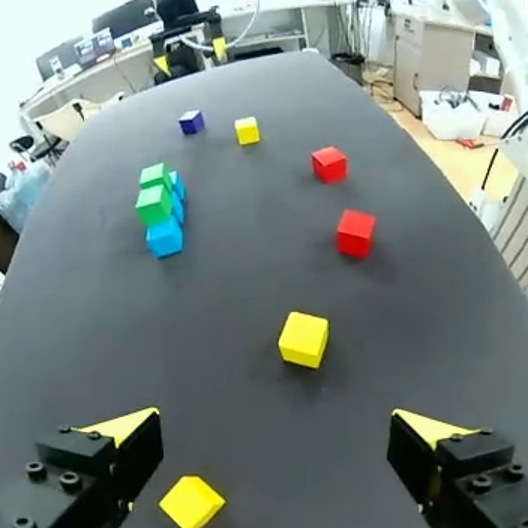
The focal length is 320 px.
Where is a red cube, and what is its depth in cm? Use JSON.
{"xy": [354, 231], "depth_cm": 27.7}
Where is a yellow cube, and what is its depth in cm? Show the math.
Pixel: (305, 333)
Endpoints: (280, 333), (324, 344)
Size in pixels = √((324 - 280)² + (344 - 333)²) = 45 px
Real size ≈ 3.4 cm
Distance = focal length × real size / size in pixels = 320 × 3.4 / 45 = 24.2 cm
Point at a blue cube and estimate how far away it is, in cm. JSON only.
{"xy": [164, 239], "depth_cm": 31.8}
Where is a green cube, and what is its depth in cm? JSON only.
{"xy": [155, 206], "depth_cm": 30.2}
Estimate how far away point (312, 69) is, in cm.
58.7
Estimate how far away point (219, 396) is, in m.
0.249
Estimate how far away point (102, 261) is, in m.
0.354
